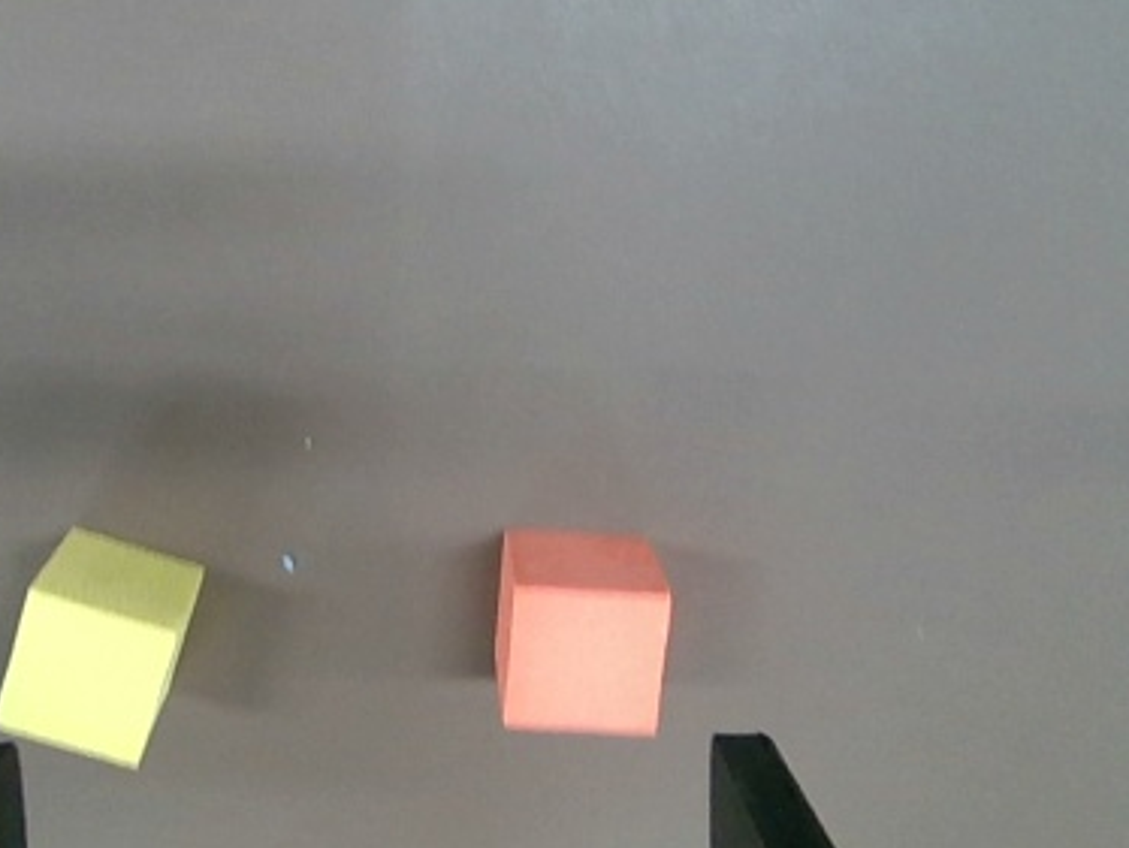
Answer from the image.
If image x increased to the left instead, would the x of the orange cube at (581, 599) minus the x of the yellow cube at (107, 614) be negative or positive? Answer: Negative.
Scanning the image right to left, which of the orange cube at (581, 599) or the yellow cube at (107, 614) would the arm reach last? Answer: The yellow cube.
